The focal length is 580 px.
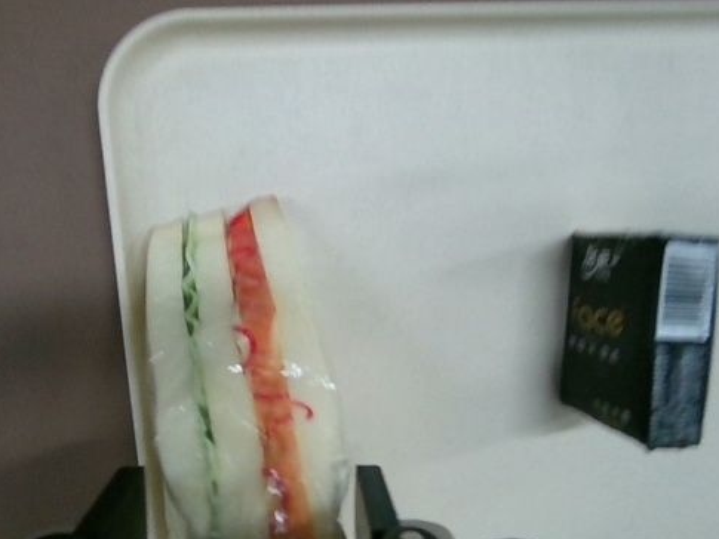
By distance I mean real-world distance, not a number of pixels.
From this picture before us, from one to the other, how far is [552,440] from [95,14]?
0.251 meters

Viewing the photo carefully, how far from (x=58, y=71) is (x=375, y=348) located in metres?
0.159

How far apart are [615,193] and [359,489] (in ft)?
0.598

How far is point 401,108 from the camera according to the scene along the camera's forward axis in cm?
23.1

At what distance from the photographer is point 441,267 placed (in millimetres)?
238

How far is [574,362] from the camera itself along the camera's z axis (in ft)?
0.801

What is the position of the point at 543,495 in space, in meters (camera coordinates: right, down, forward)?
(0.079, 0.098, 0.254)

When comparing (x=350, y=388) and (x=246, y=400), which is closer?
(x=246, y=400)

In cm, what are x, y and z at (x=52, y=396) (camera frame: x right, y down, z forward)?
(-11.4, 4.7, 20.8)

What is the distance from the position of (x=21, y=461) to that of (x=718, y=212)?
311 mm

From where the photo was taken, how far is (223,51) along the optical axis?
21.4 cm

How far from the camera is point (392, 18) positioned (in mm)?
227

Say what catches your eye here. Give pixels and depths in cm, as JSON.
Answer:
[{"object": "sandwich", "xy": [248, 409], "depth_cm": 14.8}]

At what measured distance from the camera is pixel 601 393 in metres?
0.227

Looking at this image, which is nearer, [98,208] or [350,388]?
[98,208]

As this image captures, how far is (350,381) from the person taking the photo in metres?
0.231

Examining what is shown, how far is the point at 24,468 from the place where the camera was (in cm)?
20.7

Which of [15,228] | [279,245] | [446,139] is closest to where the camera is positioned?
[279,245]
